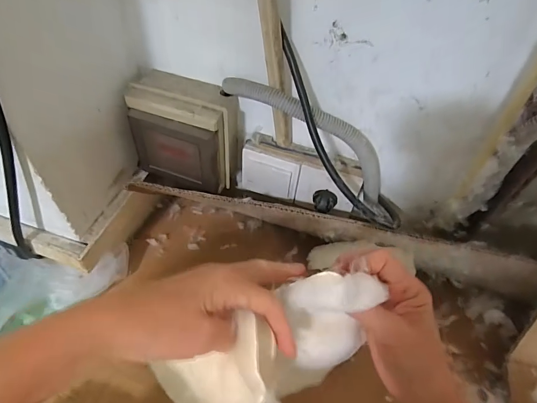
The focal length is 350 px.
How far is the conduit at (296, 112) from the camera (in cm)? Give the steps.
Edges: (223, 80), (378, 199)
Actual size: about 24.9 cm
Size in pixels = sqrt((378 - 223)^2 + (199 - 80)^2) = 195 px
Depth = focal length * actual size / size in pixels = 350 * 24.9 / 195 = 44.7 cm
